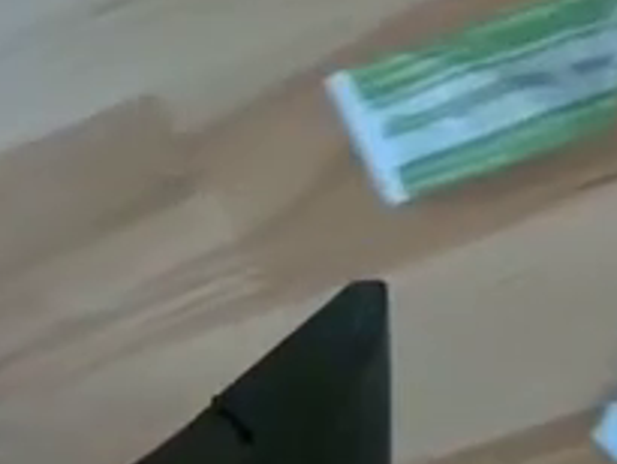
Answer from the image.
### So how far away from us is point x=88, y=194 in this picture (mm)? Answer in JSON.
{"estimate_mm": 156}

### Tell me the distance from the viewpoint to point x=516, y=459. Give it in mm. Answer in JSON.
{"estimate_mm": 184}

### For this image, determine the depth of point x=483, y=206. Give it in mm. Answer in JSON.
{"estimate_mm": 151}

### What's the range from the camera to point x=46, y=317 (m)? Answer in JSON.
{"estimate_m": 0.173}

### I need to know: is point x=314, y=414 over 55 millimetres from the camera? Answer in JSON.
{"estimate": true}

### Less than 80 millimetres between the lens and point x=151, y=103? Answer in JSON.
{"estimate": false}

